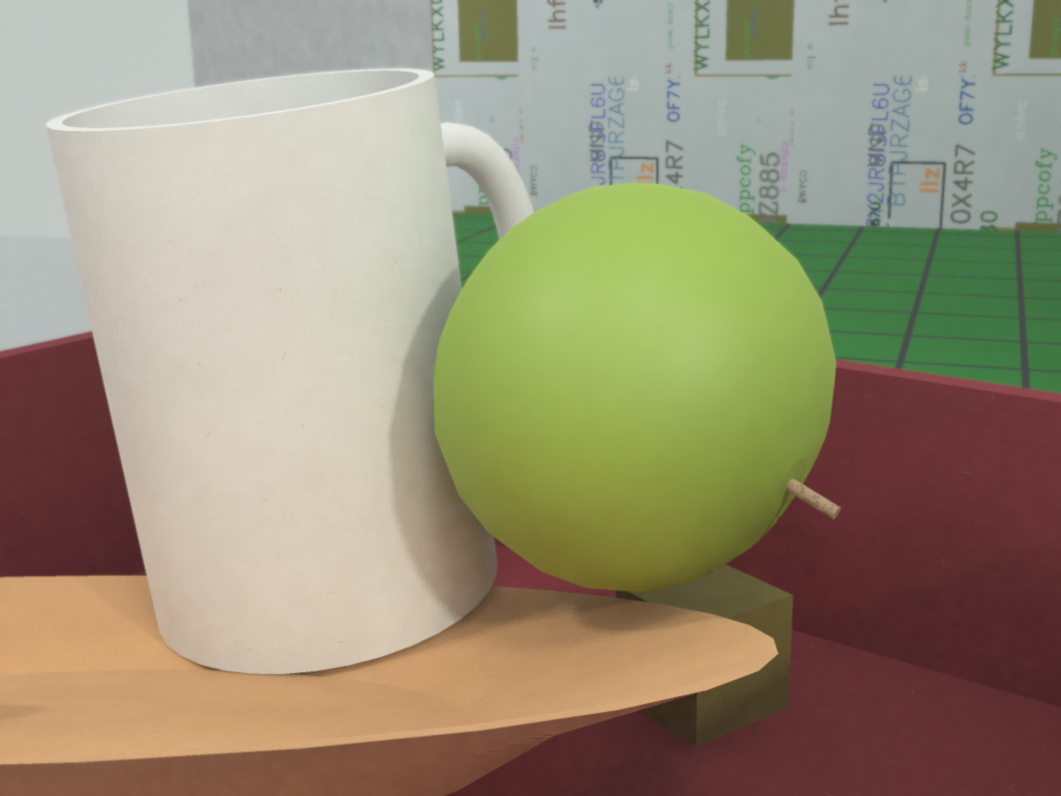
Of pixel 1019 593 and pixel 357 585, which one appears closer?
pixel 357 585

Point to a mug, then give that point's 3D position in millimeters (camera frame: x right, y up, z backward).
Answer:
(284, 355), at (-46, 8, -252)

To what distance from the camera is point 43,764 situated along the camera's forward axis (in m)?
0.12

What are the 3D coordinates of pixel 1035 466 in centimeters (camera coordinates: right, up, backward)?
(11.3, -1.5, -30.2)

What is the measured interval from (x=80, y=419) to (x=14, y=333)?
3788mm

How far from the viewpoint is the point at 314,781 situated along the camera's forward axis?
0.491 feet

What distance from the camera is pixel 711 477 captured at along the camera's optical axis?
23.2 cm

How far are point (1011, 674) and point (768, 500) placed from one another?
11.0 cm

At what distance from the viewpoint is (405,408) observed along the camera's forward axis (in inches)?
10.48

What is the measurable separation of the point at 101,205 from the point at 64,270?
491.3 cm

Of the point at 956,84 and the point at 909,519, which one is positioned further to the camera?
the point at 956,84

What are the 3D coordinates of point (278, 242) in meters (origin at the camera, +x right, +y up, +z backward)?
(-0.046, 0.028, -0.246)

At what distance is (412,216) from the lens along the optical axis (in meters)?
0.26

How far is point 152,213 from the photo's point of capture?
0.802ft

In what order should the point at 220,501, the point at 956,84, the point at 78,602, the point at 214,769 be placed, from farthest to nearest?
the point at 956,84 > the point at 78,602 > the point at 220,501 > the point at 214,769

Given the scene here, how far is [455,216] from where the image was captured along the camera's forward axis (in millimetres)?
1096

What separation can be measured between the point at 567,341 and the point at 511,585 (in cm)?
16.7

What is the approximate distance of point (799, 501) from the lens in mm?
342
